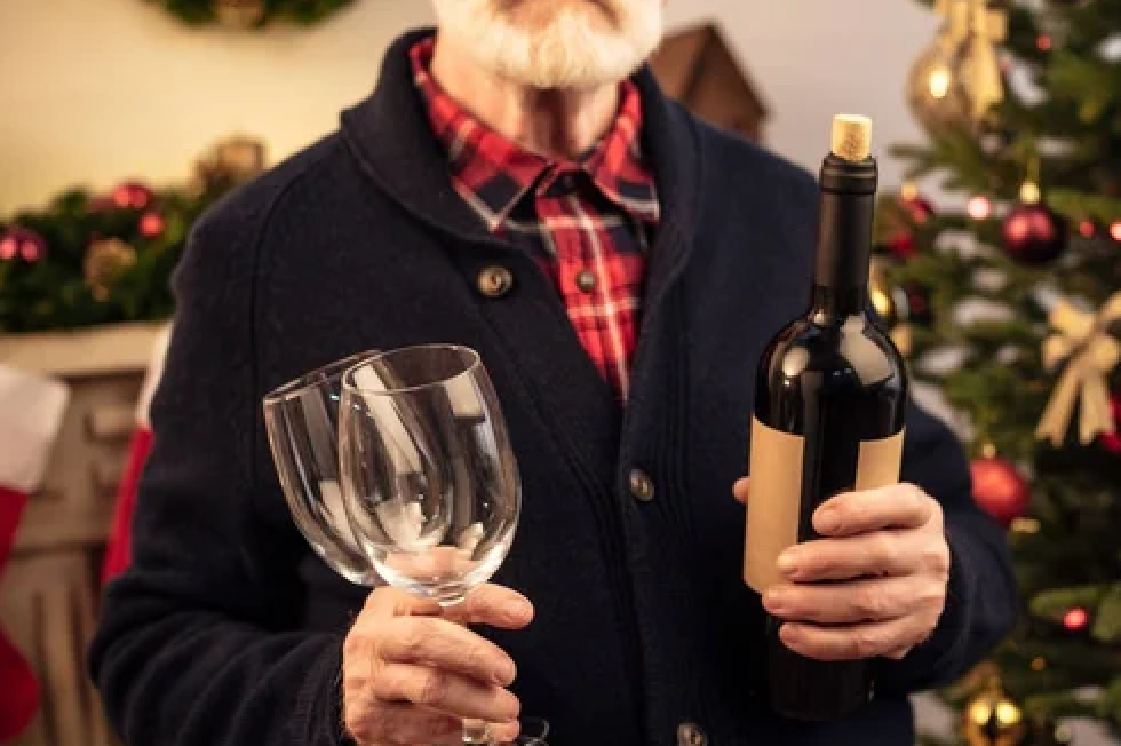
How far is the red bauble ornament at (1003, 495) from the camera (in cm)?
155.5
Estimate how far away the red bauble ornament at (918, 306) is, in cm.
181.2
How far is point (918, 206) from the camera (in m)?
1.783
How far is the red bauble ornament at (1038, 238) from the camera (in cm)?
153.9
